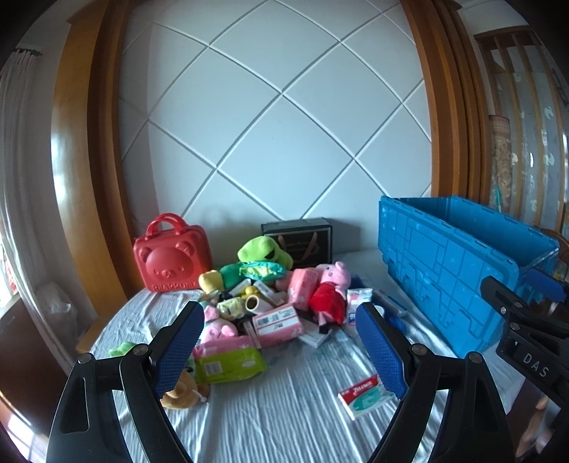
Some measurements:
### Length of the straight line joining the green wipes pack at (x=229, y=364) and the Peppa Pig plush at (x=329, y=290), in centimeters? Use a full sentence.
distance from the green wipes pack at (x=229, y=364) to the Peppa Pig plush at (x=329, y=290) is roughly 33.2 centimeters

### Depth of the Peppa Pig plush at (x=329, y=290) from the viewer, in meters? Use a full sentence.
The estimated depth of the Peppa Pig plush at (x=329, y=290) from the camera is 0.595 meters.

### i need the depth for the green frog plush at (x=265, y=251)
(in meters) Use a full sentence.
In this image, the depth of the green frog plush at (x=265, y=251) is roughly 0.695 meters.

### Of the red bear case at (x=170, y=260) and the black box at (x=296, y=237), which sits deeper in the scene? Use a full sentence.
In terms of distance to the camera, between the red bear case at (x=170, y=260) and the black box at (x=296, y=237) the larger belongs to the black box.

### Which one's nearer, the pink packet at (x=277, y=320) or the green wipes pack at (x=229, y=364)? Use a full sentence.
Of the green wipes pack at (x=229, y=364) and the pink packet at (x=277, y=320), the one nearer the lens is the green wipes pack.

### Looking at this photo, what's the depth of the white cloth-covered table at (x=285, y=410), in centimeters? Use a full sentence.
The range from the camera to the white cloth-covered table at (x=285, y=410) is 35.6 centimeters.

